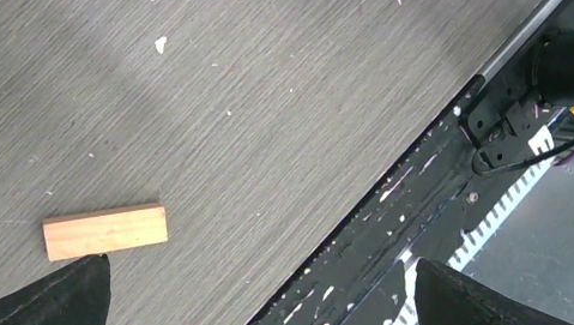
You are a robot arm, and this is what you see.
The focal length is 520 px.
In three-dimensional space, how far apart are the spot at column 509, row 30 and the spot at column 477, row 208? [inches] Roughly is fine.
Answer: 6
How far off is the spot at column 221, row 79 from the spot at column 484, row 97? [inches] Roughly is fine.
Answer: 9
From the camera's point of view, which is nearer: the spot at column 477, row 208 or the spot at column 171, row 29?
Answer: spot at column 171, row 29
